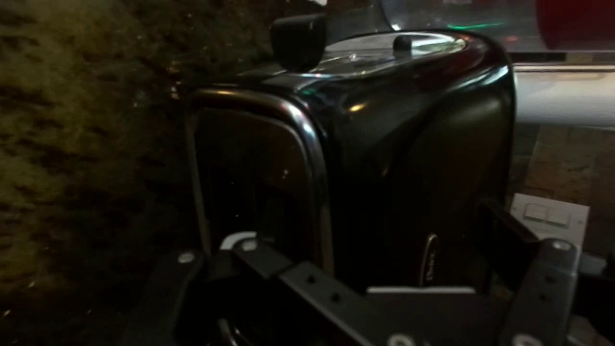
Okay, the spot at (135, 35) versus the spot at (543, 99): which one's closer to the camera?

Going with the spot at (135, 35).

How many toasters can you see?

There is one toaster.

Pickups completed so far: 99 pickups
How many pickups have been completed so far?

So far, 99 pickups have been completed.

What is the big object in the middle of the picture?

It is a glossy black toaster with shiny metal trim.

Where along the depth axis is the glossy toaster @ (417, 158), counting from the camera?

Roughly 17.6 centimeters.

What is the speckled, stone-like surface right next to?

It is right next to the shiny black toaster.

